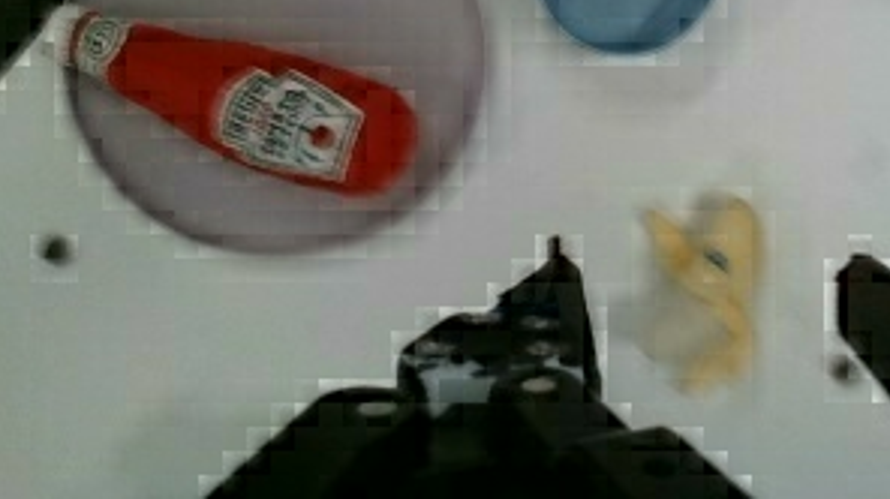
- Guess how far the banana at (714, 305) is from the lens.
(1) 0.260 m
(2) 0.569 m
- 2
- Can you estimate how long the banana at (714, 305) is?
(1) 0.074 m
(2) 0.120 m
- 2
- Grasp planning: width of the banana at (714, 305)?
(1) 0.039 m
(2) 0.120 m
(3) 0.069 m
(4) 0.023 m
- 3
